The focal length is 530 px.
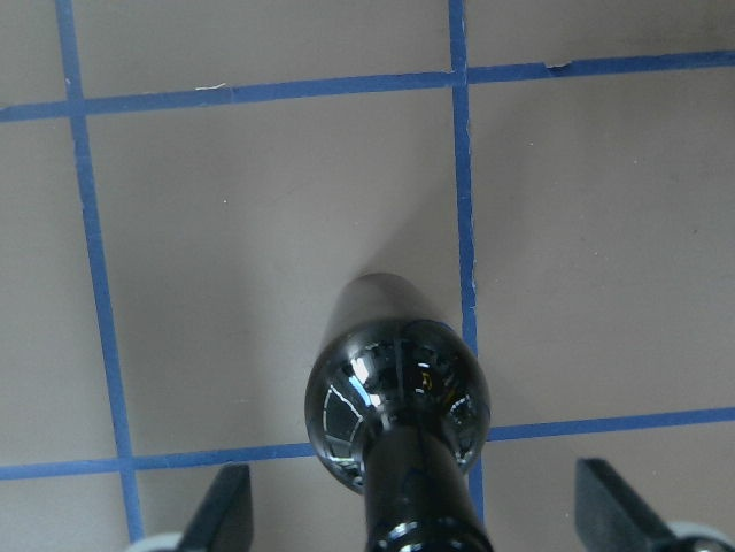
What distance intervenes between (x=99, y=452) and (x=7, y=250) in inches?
5.88

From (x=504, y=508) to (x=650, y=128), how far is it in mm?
278

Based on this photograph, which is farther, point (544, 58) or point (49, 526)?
point (49, 526)

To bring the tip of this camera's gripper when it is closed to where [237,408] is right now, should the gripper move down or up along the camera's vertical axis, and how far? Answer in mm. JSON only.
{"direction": "down", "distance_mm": 33}

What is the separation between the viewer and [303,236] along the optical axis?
0.348 meters

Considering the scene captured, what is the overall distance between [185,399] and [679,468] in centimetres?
35.1

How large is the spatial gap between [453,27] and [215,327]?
24.7 cm

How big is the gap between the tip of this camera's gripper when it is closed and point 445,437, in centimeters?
1.8

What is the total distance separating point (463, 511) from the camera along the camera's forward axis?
0.131m

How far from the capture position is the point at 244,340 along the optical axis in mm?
357

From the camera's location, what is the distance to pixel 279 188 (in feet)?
1.126

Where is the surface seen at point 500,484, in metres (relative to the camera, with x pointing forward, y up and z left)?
(0.376, -0.150, -0.089)

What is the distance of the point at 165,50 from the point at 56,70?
0.070m

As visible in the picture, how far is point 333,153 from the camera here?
13.41 inches

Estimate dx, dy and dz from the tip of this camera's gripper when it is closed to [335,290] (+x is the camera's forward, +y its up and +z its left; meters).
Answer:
(0.194, 0.048, 0.036)

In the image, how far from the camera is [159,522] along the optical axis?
14.75 inches

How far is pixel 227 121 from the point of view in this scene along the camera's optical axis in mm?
337

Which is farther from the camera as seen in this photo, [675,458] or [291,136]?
[675,458]

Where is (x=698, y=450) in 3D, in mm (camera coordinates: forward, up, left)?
(376, -126, -231)

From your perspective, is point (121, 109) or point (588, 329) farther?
point (588, 329)

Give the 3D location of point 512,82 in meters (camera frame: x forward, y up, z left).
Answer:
(0.336, 0.121, -0.088)

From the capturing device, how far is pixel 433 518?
0.126 m

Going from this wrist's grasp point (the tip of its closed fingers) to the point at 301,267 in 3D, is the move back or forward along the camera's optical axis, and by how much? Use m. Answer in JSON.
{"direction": "forward", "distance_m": 0.191}

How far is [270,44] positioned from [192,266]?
150mm

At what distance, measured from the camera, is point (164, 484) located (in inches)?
14.60
